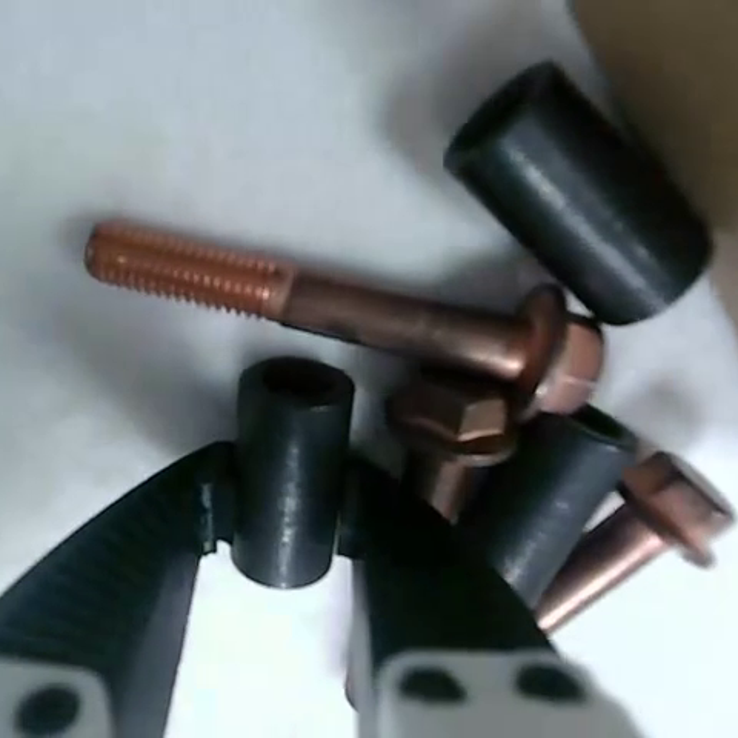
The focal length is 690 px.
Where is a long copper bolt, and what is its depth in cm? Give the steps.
Pixel: (545, 349)
Edge pixels: (151, 227), (598, 370)
Span in pixels = sqrt((598 - 151)^2 + (370 - 227)^2) = 469 px
True span ≈ 6.3 cm
Distance from the camera = focal length * true span / span in pixels = 690 * 6.3 / 469 = 9.3 cm
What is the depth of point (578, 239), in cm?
8.0
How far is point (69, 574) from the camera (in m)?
0.09
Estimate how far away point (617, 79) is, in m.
0.09
